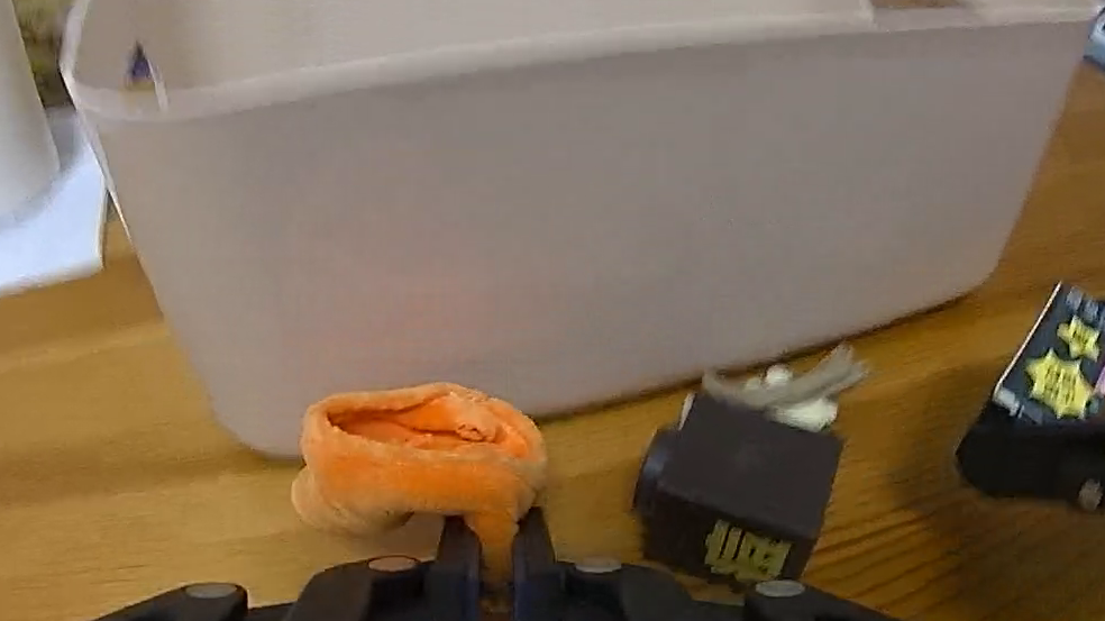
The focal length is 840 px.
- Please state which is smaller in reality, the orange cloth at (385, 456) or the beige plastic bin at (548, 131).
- the orange cloth
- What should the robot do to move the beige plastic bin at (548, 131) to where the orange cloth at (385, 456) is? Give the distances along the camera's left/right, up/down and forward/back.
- left 2.9 cm; down 6.0 cm; back 2.0 cm
